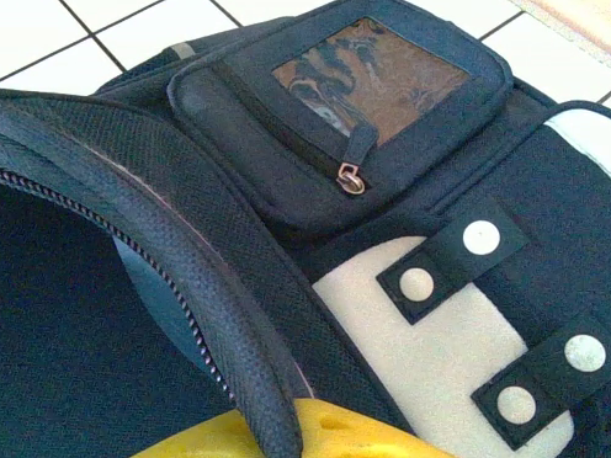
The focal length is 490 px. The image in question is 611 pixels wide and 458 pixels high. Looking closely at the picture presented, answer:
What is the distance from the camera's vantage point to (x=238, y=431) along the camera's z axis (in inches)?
2.93

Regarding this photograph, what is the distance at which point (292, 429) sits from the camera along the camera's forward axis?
66 millimetres

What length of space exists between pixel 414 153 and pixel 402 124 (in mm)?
20

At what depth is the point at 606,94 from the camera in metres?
0.38

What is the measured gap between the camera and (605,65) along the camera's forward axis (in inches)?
15.68

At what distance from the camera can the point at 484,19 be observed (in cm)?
41.7

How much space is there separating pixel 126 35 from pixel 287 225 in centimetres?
25.6

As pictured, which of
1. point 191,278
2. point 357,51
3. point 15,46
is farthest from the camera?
point 15,46

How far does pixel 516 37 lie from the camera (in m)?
0.41

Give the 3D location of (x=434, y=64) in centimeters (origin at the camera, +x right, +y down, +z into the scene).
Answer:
(7.5, -9.6, 29.5)

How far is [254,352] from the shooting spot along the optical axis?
0.07 meters

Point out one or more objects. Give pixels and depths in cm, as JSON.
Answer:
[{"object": "small zipped pocket", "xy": [373, 85], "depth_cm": 28.4}]

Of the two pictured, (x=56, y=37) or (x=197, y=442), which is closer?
(x=197, y=442)

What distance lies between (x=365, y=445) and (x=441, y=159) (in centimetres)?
21.3

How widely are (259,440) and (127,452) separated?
11.8 centimetres

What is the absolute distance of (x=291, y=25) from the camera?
0.30 meters

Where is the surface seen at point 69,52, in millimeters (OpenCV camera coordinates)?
(-186, -140, 376)

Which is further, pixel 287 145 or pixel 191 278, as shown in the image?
pixel 287 145
